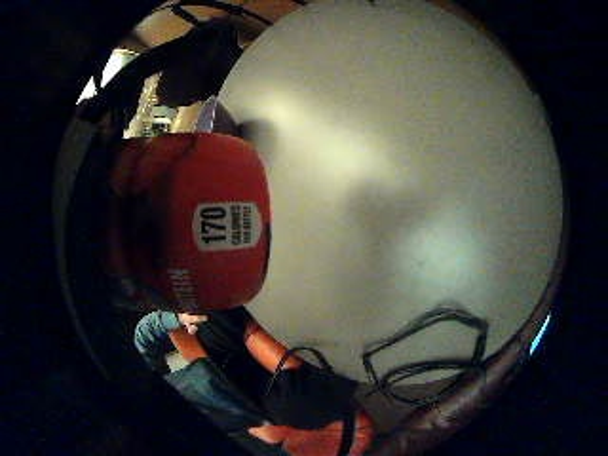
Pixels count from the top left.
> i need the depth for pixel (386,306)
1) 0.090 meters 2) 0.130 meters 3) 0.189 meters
2
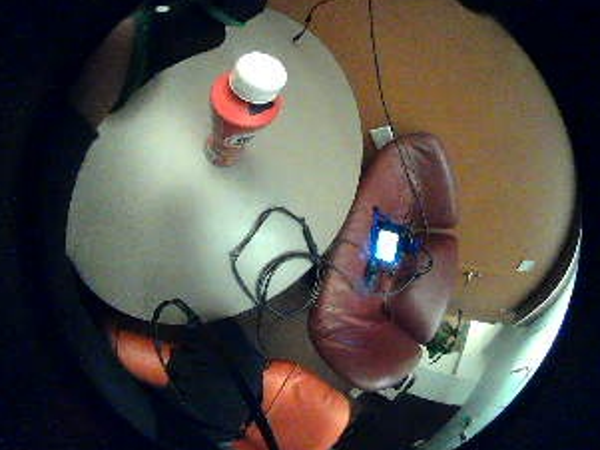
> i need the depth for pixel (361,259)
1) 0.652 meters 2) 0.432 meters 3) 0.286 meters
2
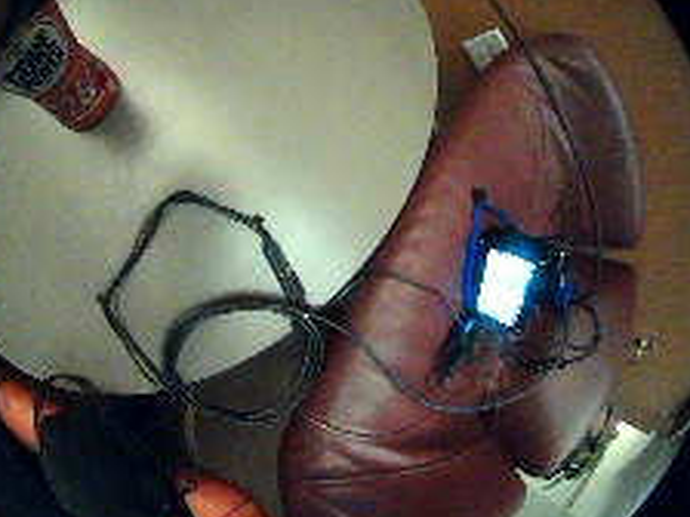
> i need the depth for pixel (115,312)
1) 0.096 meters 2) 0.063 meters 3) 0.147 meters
3
